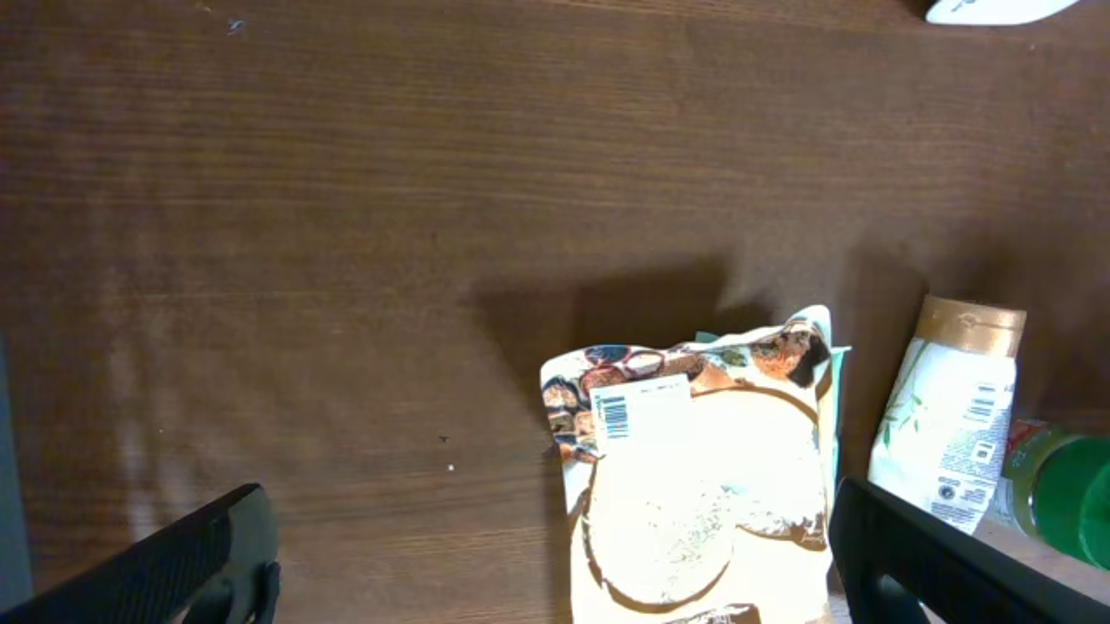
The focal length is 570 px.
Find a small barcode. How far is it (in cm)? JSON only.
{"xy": [614, 408], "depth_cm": 27.9}
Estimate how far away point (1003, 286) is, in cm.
36.3
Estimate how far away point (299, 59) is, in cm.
27.3
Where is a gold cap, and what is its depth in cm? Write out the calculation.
Pixel: (965, 326)
Endpoints: (965, 351), (973, 303)
Size in the image = sqrt((973 - 965)**2 + (351 - 303)**2) = 49 px
Real size ~ 2.7 cm
Distance = focal length * real size / size in the image = 570 * 2.7 / 49 = 31.4 cm
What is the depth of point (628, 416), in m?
0.280
